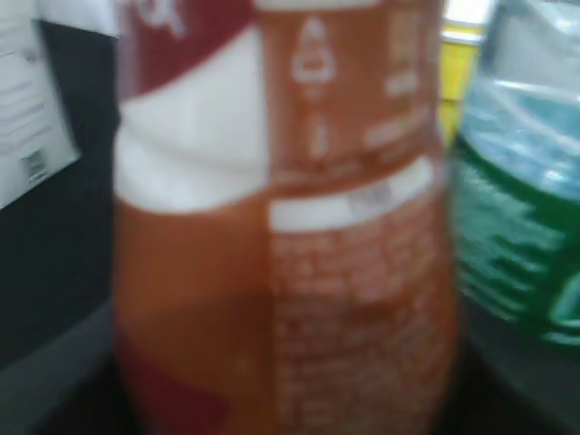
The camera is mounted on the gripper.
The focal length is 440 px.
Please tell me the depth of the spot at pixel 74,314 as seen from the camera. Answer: 22 cm
